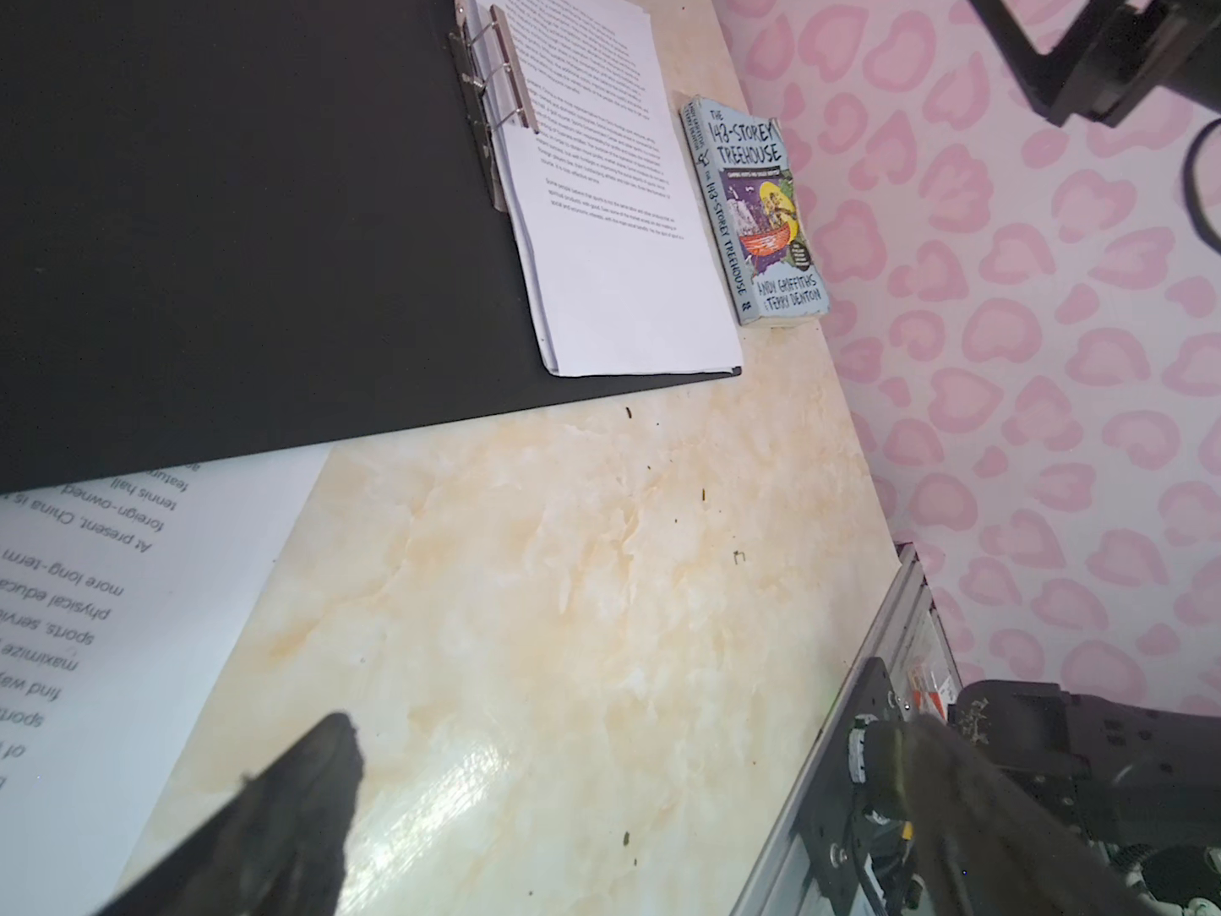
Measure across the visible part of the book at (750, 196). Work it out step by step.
Real size ≈ 20.2 cm
Edge pixels: (725, 106), (787, 323)
Size in the image = √((787 - 725)² + (323 - 106)²) = 226 px
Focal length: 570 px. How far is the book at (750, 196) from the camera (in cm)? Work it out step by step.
Depth = focal length × real size / size in the image = 570 × 20.2 / 226 = 50.9 cm
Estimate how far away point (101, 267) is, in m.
0.175
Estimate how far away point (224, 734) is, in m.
0.170
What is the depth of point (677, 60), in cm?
54.0
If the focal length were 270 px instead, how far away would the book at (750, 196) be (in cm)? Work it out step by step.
Depth = focal length × real size / size in the image = 270 × 20.2 / 226 = 24.1 cm
